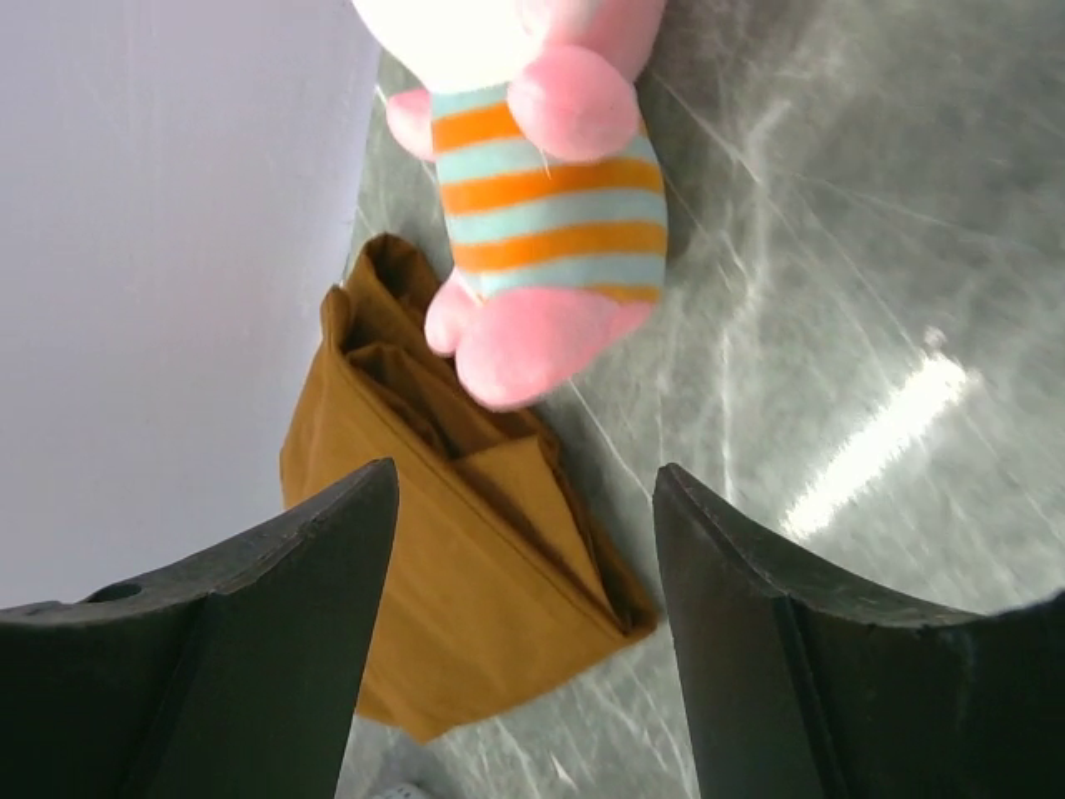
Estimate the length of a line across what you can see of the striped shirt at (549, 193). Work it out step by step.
Real size ~ 6.6 cm
Edges: (441, 193), (663, 193)
Size in the image = 663 - 441 = 222 px
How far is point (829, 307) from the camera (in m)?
0.194
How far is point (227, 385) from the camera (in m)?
0.404
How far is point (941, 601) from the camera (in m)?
0.196
